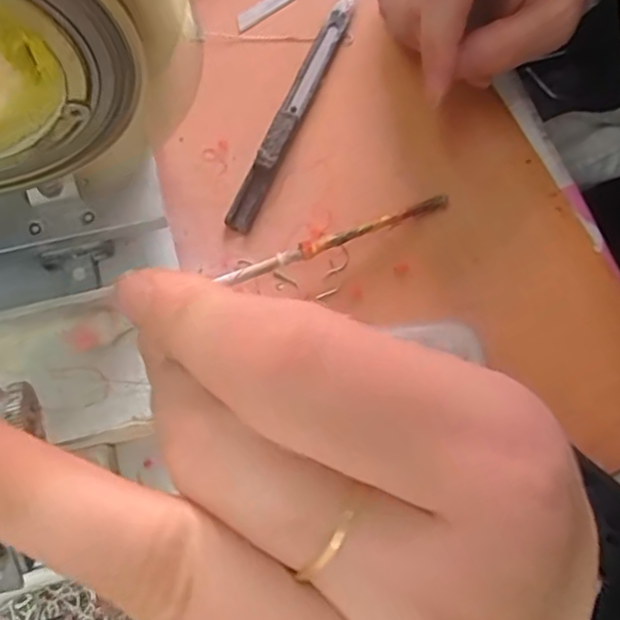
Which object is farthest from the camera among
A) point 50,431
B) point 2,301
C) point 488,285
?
point 488,285

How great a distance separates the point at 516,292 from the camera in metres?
0.275

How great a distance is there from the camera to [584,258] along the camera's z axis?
28.0 cm

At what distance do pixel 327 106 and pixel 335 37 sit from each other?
0.039m

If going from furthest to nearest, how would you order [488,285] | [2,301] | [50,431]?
1. [488,285]
2. [2,301]
3. [50,431]

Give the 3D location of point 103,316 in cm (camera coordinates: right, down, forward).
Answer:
(-7.6, 0.2, 22.4)

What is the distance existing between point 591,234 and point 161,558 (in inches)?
9.98

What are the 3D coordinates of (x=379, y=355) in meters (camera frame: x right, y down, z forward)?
(0.011, 0.007, 0.099)

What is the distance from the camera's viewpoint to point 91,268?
23.9cm

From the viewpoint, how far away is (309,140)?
0.940 feet

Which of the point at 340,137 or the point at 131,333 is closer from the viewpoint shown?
the point at 131,333

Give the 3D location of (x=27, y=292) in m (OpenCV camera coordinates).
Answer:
(-0.118, -0.008, 0.251)

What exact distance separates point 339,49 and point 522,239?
128mm

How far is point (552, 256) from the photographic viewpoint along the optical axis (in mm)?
280

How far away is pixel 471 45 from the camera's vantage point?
251mm

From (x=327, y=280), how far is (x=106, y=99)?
14.5cm

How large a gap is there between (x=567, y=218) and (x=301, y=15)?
16.4 cm

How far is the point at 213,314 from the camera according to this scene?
0.101 metres

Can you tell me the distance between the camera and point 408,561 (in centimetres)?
9.6

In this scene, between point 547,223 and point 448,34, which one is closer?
point 448,34

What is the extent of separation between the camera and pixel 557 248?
0.281 metres

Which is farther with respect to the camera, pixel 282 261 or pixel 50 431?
pixel 282 261

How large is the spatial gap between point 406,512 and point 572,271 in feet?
0.700
